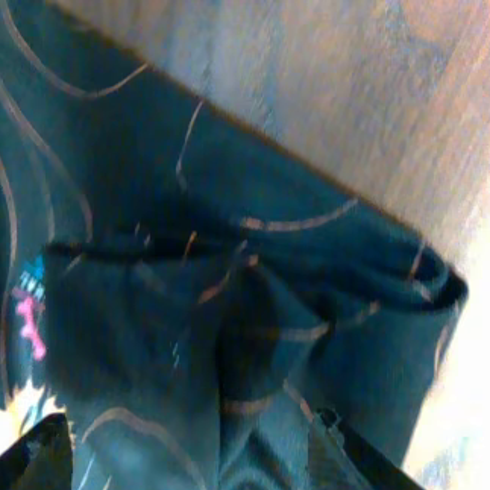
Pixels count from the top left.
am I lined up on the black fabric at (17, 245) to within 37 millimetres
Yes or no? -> no
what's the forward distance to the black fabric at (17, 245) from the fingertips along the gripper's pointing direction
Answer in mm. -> 58 millimetres.
